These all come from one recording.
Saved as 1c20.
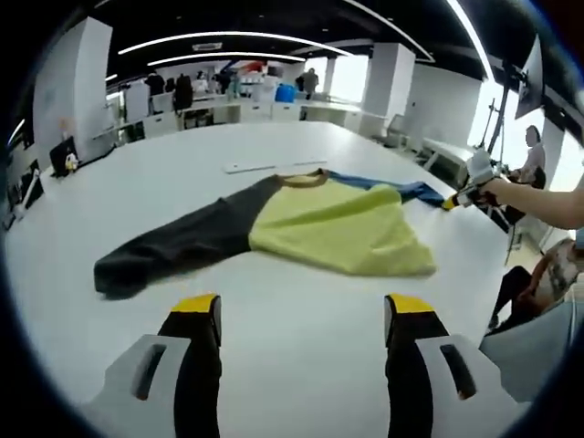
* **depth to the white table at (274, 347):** 0.163 m
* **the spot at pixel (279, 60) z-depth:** 4.926 m
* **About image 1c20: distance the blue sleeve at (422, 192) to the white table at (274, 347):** 0.507 m
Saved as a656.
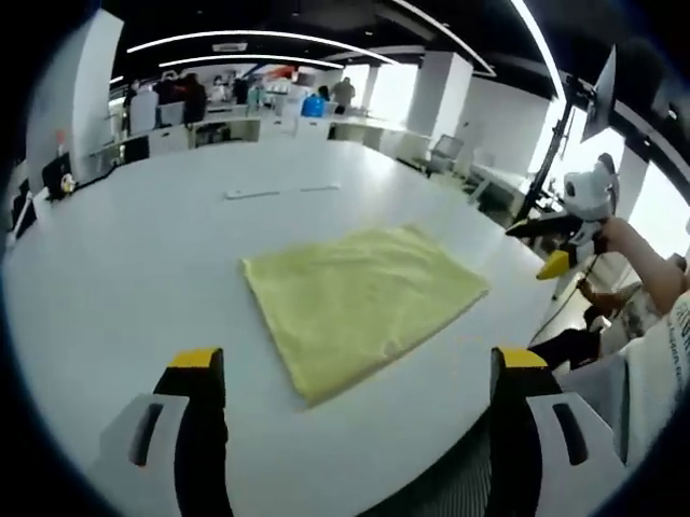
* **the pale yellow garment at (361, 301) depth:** 0.295 m
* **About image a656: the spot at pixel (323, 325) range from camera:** 0.254 m
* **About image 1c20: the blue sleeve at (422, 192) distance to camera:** 0.457 m
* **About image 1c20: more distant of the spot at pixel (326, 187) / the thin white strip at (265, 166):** the thin white strip at (265, 166)
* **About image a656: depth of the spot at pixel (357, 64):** 5.066 m
